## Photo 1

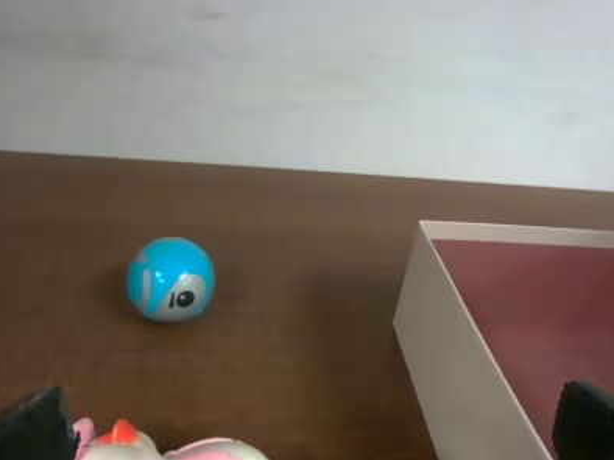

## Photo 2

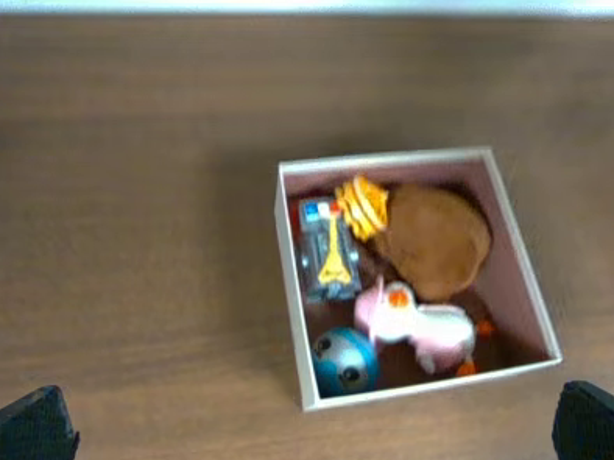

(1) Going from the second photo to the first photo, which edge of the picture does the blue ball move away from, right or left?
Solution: Right.
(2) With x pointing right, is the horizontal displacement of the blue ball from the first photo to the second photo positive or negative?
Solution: Positive.
